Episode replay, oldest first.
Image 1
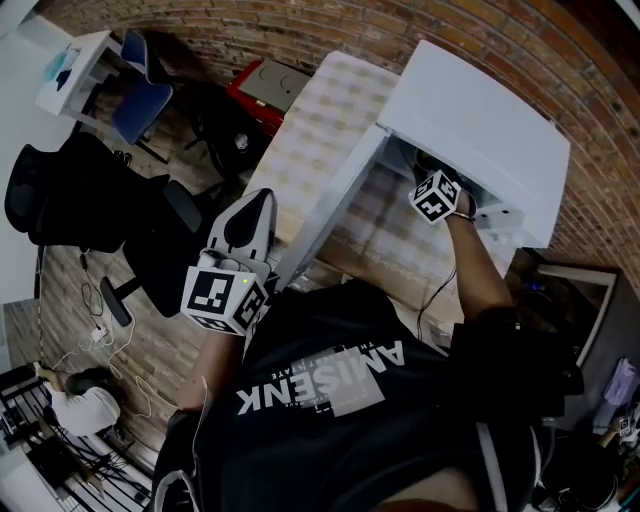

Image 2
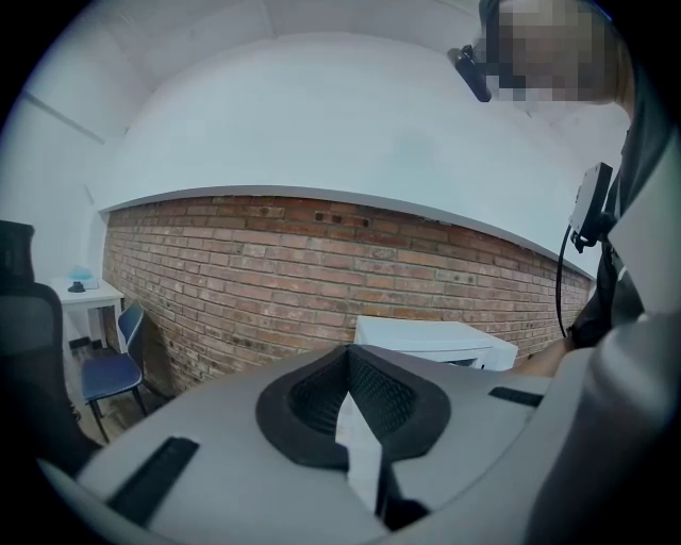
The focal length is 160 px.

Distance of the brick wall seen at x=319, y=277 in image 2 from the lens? About 64.9 cm.
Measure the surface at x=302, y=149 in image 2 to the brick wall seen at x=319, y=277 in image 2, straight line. About 50.9 cm.
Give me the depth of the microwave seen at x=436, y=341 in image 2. About 36.7 cm.
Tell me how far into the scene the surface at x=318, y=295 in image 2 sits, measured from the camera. About 64.6 cm.
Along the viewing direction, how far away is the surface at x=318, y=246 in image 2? About 65.3 cm.
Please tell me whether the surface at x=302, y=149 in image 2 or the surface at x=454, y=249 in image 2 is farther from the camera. The surface at x=454, y=249 in image 2.
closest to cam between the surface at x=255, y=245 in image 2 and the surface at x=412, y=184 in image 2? The surface at x=412, y=184 in image 2.
